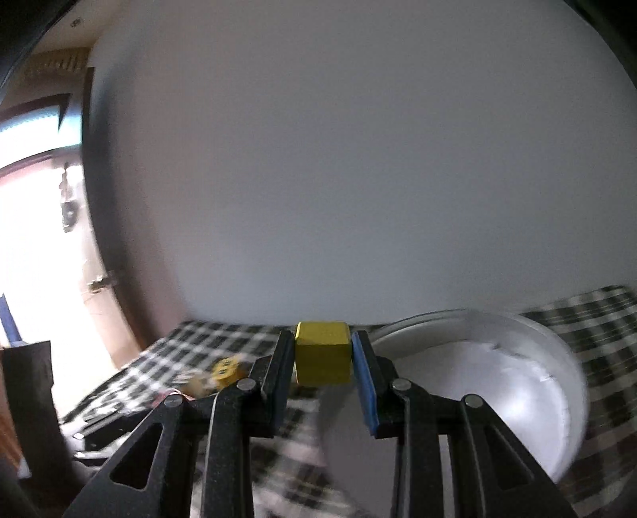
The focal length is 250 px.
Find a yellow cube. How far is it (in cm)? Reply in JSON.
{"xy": [323, 353], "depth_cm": 11.8}
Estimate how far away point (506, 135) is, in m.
0.231
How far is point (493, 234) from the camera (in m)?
0.299
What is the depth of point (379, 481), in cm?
16.1
